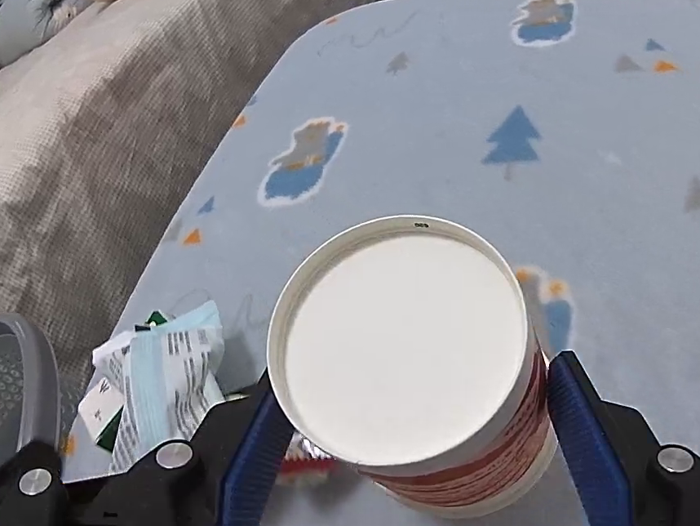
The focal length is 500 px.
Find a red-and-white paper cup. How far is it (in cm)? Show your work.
Position in the image: (400, 339)
Edges: (287, 416), (535, 330)
Size in the image = √((535 − 287)² + (416 − 330)²) = 262 px
Real size ≈ 4.9 cm
Distance = focal length × real size / size in the image = 500 × 4.9 / 262 = 9.4 cm
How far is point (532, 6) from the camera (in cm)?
40.7
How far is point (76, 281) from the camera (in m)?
0.50
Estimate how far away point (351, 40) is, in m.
0.45
